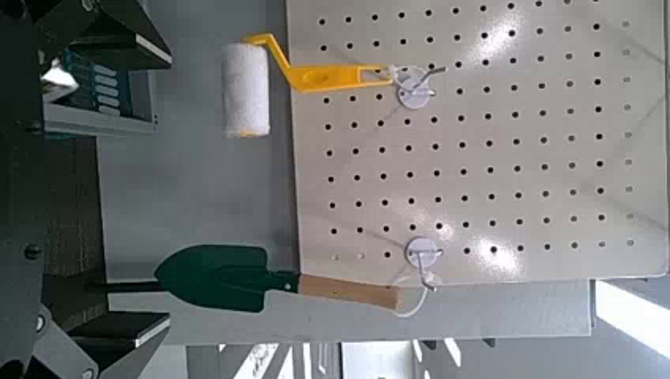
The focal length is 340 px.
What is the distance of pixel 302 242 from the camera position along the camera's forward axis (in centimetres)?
38.4

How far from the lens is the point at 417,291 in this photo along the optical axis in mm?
394

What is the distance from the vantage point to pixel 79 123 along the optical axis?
0.23 metres

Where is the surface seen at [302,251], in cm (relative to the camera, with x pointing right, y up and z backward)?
(-3.8, -6.8, -38.5)

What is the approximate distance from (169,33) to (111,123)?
0.22 metres

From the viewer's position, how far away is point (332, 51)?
375 mm

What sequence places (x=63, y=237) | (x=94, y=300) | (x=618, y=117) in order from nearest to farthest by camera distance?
(x=618, y=117) → (x=63, y=237) → (x=94, y=300)

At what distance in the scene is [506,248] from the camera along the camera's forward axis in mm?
372

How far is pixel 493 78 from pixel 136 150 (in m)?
0.43

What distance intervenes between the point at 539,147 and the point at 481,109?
2.94 inches

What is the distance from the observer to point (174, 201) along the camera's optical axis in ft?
1.39

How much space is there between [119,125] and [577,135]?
43.5 cm

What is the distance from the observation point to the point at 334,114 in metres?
0.38

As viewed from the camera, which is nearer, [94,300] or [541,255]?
[541,255]

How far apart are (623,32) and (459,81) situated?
0.17 meters

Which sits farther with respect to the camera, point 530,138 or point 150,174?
point 150,174

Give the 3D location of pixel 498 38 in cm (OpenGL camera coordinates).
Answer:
(17.3, 16.4, -36.3)

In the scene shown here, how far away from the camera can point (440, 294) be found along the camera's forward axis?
413mm

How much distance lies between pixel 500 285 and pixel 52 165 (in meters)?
0.53

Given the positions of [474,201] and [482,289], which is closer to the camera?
[474,201]

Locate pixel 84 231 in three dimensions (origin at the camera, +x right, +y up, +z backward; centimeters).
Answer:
(-30.8, -4.9, -41.4)

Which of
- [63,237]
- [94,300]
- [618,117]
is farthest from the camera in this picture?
[94,300]

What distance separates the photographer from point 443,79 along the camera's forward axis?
1.208ft
